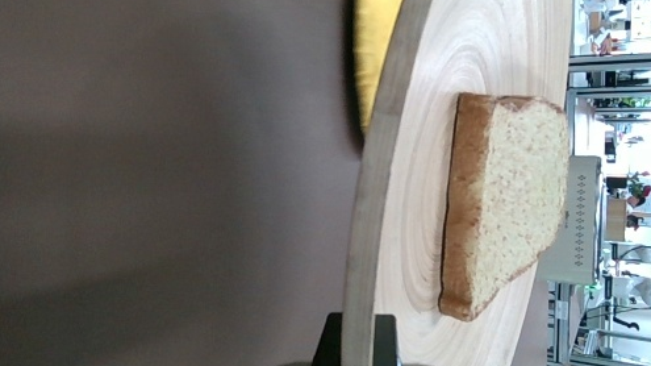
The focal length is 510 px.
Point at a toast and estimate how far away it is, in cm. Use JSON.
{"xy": [508, 198], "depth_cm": 25.7}
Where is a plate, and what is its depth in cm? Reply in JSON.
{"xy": [482, 7], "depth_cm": 22.6}
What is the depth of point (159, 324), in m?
0.274
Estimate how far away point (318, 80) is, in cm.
40.6
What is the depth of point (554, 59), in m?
0.320
